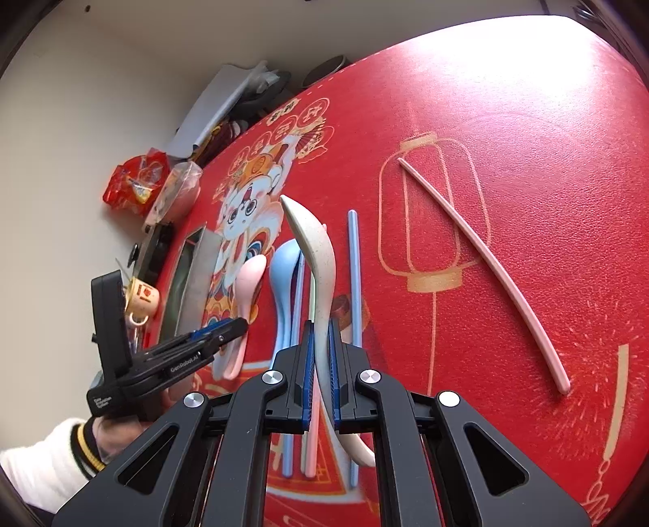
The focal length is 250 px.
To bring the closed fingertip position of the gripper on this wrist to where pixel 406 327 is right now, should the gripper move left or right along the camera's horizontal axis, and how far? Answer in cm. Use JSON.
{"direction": "right", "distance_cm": 5.6}

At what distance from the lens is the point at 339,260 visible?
0.21m

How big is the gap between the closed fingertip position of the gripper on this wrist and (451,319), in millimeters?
81

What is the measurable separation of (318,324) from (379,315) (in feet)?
0.25

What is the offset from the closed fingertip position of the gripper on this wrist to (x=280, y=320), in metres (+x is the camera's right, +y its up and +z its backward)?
(-0.037, -0.010, -0.093)

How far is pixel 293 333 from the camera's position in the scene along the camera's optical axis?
0.21 metres

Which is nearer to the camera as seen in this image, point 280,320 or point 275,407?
point 275,407

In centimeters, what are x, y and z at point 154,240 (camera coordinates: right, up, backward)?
(-48.2, 8.4, -61.1)

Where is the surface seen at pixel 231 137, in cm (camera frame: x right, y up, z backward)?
(-33.7, 50.0, -81.5)

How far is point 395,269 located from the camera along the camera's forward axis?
0.18 metres

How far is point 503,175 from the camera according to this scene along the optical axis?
5.56 inches

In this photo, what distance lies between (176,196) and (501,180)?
646 mm

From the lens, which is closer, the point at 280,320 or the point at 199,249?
the point at 280,320

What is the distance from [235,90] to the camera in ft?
2.69

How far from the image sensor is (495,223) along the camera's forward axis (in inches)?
5.44

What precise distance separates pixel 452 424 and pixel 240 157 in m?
0.58

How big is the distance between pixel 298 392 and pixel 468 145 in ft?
0.72

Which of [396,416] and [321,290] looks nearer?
[396,416]

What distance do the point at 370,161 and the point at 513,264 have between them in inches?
6.80

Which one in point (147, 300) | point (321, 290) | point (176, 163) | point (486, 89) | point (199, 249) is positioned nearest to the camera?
point (321, 290)

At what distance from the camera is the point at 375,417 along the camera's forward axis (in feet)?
0.21

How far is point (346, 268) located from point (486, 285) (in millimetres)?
112

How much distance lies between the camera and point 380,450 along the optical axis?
0.178 feet

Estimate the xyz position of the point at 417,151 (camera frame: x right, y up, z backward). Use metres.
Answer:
(0.091, 0.109, -0.201)

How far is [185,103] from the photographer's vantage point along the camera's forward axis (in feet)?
3.09

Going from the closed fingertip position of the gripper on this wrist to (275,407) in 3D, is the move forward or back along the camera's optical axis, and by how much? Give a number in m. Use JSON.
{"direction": "back", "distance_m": 0.061}

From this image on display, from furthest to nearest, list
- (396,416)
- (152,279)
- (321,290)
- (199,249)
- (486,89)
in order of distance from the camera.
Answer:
1. (152,279)
2. (199,249)
3. (486,89)
4. (321,290)
5. (396,416)
